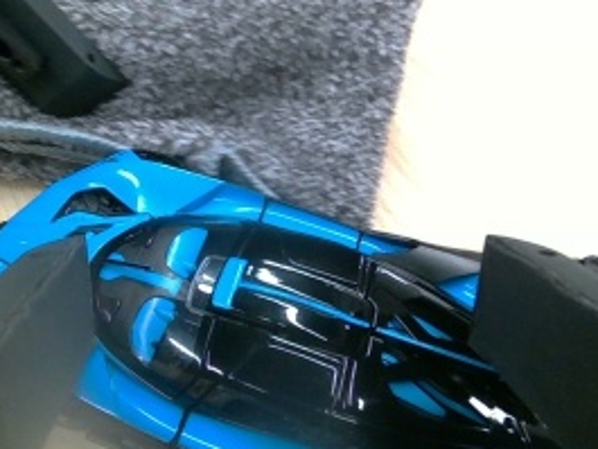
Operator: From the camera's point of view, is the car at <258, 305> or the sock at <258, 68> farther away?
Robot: the sock
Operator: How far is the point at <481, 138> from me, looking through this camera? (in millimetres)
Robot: around 183 millimetres
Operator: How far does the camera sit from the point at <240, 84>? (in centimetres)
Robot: around 13.8 centimetres
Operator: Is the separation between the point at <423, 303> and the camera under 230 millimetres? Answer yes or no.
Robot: yes
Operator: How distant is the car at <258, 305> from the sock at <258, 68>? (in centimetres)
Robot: around 7.1 centimetres
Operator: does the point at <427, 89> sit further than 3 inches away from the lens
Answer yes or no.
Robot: yes
